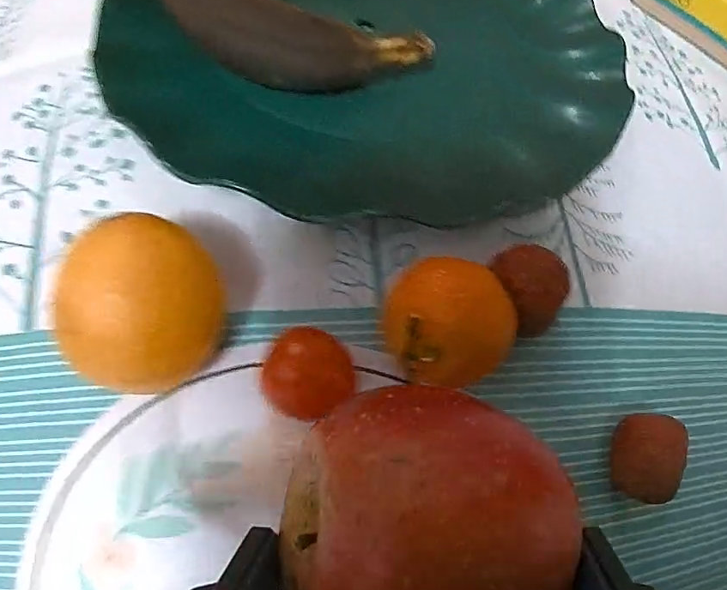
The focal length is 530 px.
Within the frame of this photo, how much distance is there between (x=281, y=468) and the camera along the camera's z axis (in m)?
0.16

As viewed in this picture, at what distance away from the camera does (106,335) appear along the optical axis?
0.408 ft

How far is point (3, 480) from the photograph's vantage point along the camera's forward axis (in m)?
0.14

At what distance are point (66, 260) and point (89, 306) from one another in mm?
18

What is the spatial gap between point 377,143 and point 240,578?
16.2 centimetres

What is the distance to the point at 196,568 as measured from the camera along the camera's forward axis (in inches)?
5.57

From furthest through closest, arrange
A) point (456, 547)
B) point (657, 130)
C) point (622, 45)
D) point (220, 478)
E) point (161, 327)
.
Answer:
point (657, 130)
point (622, 45)
point (220, 478)
point (161, 327)
point (456, 547)

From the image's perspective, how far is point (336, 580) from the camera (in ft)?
0.26

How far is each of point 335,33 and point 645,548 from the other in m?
0.23

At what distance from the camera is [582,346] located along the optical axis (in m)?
0.19

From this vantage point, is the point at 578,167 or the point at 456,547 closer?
the point at 456,547

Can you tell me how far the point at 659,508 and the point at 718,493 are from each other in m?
0.04

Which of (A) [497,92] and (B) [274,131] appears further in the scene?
(A) [497,92]

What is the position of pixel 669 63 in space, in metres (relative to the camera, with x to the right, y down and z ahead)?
(0.183, -0.157, 0.271)

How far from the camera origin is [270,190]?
16.4 cm

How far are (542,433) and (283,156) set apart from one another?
0.13 m

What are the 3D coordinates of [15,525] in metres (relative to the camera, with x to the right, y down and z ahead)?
(-0.120, 0.069, 0.137)

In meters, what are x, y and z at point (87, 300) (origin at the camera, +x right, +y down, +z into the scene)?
(-0.071, -0.002, 0.123)

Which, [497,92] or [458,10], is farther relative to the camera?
[458,10]

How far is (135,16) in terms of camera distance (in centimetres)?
19.6

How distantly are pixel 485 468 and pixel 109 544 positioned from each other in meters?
0.13

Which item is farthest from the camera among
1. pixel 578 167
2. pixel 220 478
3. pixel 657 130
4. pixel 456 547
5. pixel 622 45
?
pixel 657 130

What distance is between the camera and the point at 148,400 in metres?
0.16
